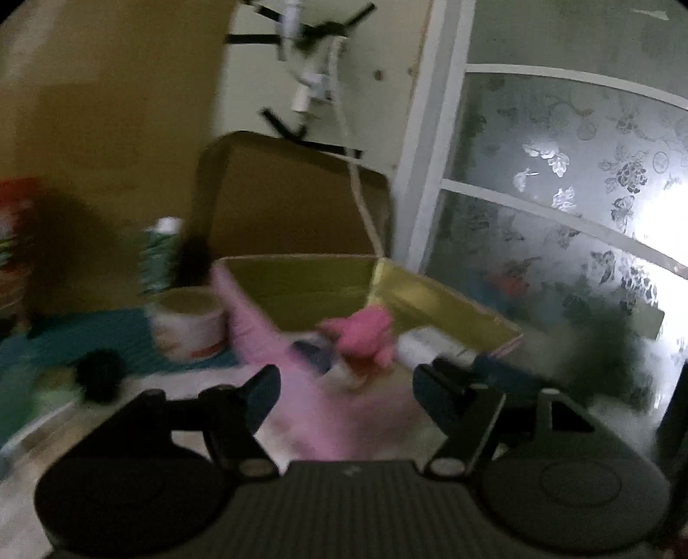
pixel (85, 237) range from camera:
13.1 in.
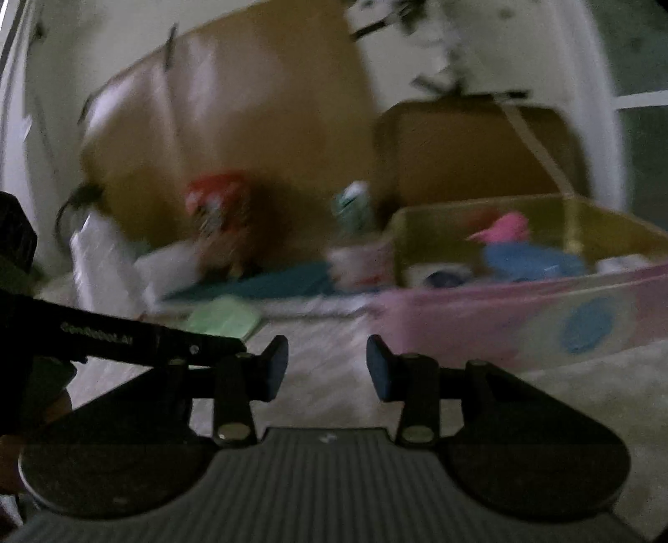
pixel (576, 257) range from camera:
8.6 in.
